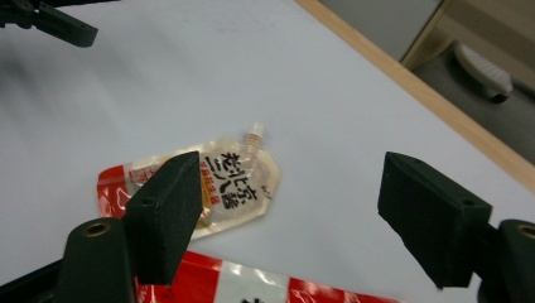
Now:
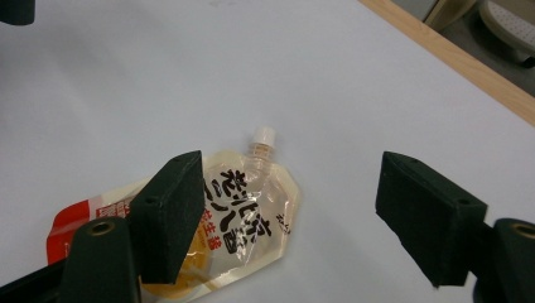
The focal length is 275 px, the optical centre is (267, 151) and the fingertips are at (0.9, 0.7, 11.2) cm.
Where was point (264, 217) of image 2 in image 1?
[252, 187]
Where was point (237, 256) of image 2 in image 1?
[231, 212]
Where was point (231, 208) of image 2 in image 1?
[228, 179]
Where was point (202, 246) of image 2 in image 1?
[206, 201]
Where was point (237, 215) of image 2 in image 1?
[232, 183]
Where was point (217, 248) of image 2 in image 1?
[217, 203]
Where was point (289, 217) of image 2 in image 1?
[271, 188]
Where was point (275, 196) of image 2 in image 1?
[261, 173]
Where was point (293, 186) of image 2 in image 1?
[275, 167]
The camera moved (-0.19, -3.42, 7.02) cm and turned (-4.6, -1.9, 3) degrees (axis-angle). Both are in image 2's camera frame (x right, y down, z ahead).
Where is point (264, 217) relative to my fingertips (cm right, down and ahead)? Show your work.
Same point in image 1: (252, 187)
Lens distortion: small
Corrected for the turn = (252, 187) rotated by (4.6, 1.9, -3) degrees = (263, 165)
Shift in y = 165 − 217 = -52 px
Pixels from centre = 165 − 151 = 14 px
Depth = (focal length × move down − pixels from centre × move ahead) ÷ shift = (275 × (-3.42) − 14 × 7.02) ÷ (-52) = (-940.5 − 98.28) ÷ (-52) = -1038.78 ÷ (-52) = 20.0 cm
Right of the camera = (x − centre x) × depth ÷ focal length = (264 − 267) × 20.0 ÷ 275 = -0.2 cm
Down from the camera = (y − centre y) × depth ÷ focal length = (217 − 151) × 20.0 ÷ 275 = 4.8 cm
Offset = (right, down, depth) − fingertips = (-0.2, 4.8, 20.0) − (0.9, 0.7, 11.2) = (-1.1, 4.1, 8.8) cm
Between the fingers? no
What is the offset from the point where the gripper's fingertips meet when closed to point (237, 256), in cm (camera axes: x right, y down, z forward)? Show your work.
Same point in image 1: (231, 212)
Lens distortion: small
Corrected for the turn = (231, 212) rotated by (4.6, 1.9, -3) degrees = (243, 191)
Shift in y = 191 − 256 = -65 px
Pixels from centre = 191 − 151 = 40 px
Depth = (focal length × move down − pixels from centre × move ahead) ÷ shift = (275 × (-3.42) − 40 × 7.02) ÷ (-65) = (-940.5 − 280.8) ÷ (-65) = -1221.3 ÷ (-65) = 18.8 cm
Right of the camera = (x − centre x) × depth ÷ focal length = (237 − 267) × 18.8 ÷ 275 = -2.1 cm
Down from the camera = (y − centre y) × depth ÷ focal length = (256 − 151) × 18.8 ÷ 275 = 7.2 cm
Offset = (right, down, depth) − fingertips = (-2.1, 7.2, 18.8) − (0.9, 0.7, 11.2) = (-3.0, 6.5, 7.6) cm
Between the fingers? no
